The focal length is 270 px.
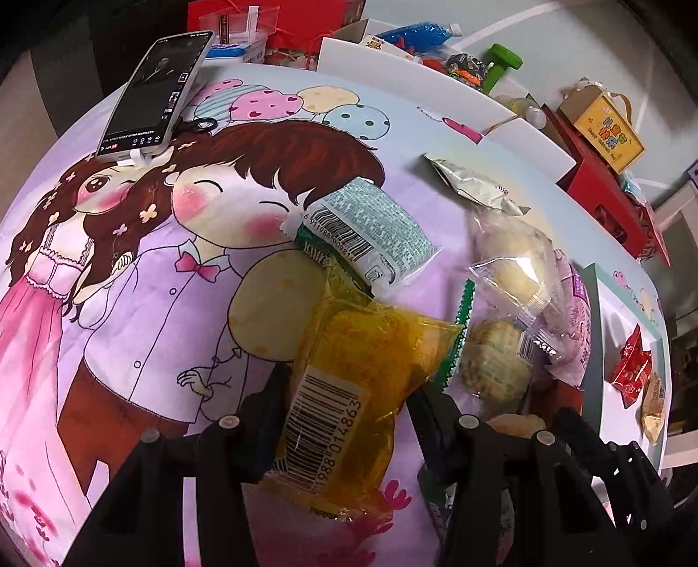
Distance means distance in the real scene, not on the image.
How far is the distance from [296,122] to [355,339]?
0.644 ft

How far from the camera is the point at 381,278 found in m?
0.128

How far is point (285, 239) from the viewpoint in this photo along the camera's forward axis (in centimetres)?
15.0

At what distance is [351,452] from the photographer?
8.5 centimetres

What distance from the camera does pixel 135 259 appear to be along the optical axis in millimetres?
125

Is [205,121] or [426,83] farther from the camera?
[426,83]

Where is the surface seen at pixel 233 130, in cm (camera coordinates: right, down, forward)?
(-9.2, -12.5, 18.2)

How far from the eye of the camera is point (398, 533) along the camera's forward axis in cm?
9.9

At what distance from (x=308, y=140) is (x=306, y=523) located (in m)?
0.249

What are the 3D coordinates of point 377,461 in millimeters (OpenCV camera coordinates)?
(11, 66, 86)

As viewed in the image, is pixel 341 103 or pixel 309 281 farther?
pixel 341 103

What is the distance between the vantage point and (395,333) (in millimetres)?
95

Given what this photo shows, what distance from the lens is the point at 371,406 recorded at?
8.7 cm

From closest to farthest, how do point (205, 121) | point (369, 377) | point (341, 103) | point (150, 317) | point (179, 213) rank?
point (369, 377) → point (150, 317) → point (179, 213) → point (205, 121) → point (341, 103)

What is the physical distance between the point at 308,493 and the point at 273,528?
0.141ft

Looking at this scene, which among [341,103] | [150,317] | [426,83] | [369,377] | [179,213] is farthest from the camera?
[426,83]

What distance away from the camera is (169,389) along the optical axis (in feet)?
0.347

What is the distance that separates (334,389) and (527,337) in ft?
0.429

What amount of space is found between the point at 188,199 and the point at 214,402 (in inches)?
4.73

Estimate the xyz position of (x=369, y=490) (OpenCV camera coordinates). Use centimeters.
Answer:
(0.8, 8.1, 8.5)

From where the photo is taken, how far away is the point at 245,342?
12.3cm

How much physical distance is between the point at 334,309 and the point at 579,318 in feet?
0.586

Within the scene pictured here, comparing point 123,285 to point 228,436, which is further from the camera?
point 123,285
